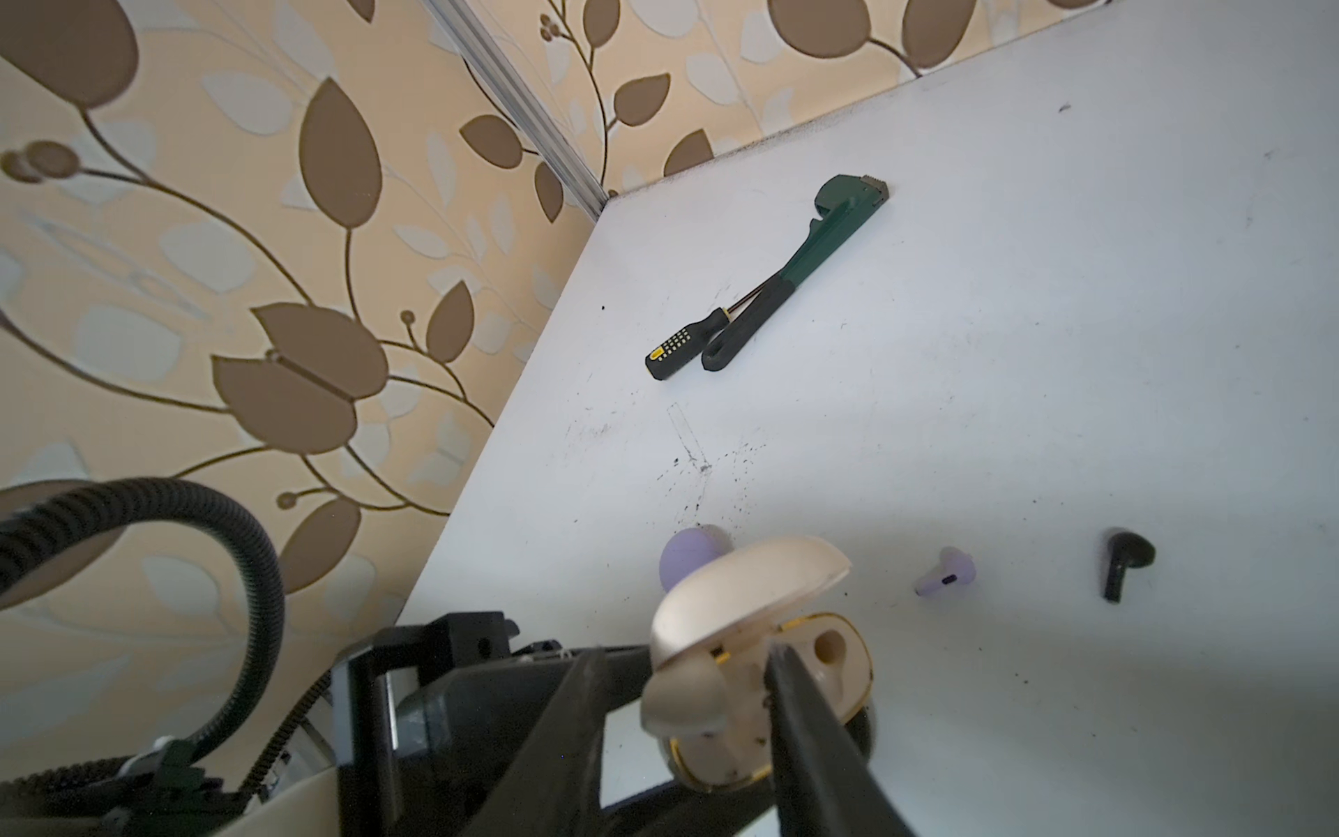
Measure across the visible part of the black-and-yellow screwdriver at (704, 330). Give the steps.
Physical span ≈ 13.2 cm
Opposite edges: (649, 371), (761, 289)
Apparent span = √((761 − 649)² + (371 − 289)²) = 139 px
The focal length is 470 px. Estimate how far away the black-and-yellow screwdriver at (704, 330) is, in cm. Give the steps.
Distance = focal length × physical span / apparent span = 470 × 13.2 / 139 = 44.6 cm
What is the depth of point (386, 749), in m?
0.112
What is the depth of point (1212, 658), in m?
0.198
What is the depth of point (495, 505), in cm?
52.0
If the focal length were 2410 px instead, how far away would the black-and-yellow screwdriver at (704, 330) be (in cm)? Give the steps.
Distance = focal length × physical span / apparent span = 2410 × 13.2 / 139 = 228.9 cm
